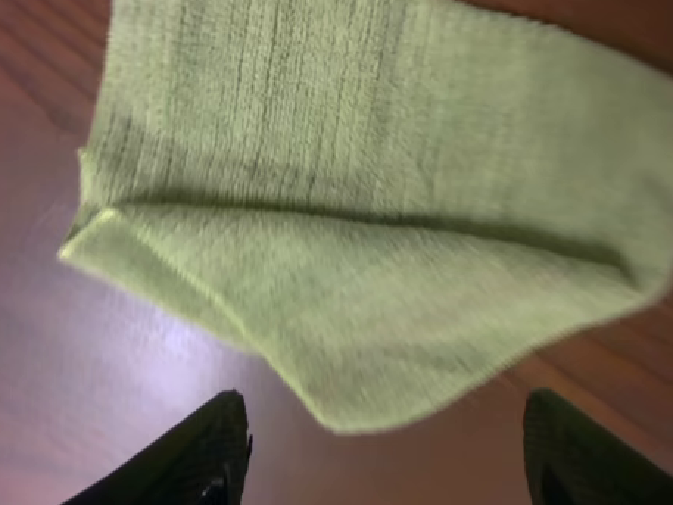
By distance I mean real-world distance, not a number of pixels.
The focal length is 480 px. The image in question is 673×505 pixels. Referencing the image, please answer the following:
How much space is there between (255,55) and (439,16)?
0.091 m

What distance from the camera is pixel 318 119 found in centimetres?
23.9

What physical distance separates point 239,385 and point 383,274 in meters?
0.106

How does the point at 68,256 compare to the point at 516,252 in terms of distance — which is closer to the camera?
the point at 516,252

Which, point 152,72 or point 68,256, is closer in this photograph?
point 152,72

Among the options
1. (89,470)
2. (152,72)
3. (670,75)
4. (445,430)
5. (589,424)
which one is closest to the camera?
(589,424)

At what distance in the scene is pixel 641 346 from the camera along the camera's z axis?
0.792 ft

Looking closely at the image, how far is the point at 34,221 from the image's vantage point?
0.896ft

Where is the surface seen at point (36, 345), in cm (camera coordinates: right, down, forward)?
(-17.2, 5.4, 29.1)

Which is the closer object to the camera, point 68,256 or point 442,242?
point 442,242

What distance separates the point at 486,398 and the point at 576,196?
120 millimetres

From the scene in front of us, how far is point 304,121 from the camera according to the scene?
240 mm

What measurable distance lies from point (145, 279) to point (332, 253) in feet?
0.340

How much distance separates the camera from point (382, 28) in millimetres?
225

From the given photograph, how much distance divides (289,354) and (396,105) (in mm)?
146

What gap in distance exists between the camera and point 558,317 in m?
0.243

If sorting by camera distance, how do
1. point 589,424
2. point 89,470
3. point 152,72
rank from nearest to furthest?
point 589,424 < point 152,72 < point 89,470

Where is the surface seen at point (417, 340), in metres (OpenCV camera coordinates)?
(0.045, 0.048, 0.258)

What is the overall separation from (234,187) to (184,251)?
1.78 inches

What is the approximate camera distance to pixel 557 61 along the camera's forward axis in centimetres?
21.6

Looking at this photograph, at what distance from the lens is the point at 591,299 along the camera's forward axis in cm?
23.9

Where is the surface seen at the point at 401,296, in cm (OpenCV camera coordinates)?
(3.5, 2.4, 25.4)

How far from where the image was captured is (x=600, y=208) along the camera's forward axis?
0.749ft
